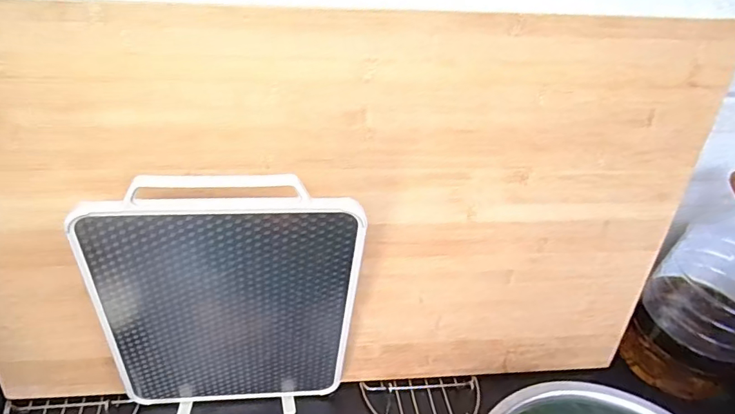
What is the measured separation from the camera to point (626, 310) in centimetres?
71.6

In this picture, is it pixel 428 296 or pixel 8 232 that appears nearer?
pixel 8 232

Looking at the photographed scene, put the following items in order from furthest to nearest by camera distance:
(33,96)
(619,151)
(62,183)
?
(619,151) > (62,183) > (33,96)

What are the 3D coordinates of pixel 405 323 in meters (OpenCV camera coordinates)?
(0.049, 0.160, 0.658)

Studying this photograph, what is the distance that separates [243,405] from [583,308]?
50.1 centimetres

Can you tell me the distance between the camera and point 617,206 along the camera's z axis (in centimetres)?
63.2

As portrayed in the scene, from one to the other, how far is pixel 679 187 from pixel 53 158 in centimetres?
72.7

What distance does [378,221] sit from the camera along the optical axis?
22.37 inches

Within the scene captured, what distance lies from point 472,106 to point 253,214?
0.854ft

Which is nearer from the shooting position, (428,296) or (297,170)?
(297,170)

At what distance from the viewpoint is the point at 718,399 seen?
31.34 inches

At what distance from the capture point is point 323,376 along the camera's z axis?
0.647 m

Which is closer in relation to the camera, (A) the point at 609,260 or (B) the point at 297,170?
(B) the point at 297,170

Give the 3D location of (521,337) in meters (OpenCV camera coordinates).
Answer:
(0.218, 0.189, 0.712)

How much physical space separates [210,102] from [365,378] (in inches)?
17.66

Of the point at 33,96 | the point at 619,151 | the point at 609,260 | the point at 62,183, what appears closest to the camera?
the point at 33,96

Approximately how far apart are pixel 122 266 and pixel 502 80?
0.438 metres

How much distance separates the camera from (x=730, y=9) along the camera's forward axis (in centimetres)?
55.3

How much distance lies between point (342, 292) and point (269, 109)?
219mm

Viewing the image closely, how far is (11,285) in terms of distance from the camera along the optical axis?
1.684 ft

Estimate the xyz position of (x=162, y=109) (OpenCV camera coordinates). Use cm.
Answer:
(-20.6, -9.8, 44.9)

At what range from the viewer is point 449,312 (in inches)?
25.79

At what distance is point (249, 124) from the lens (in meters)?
0.477
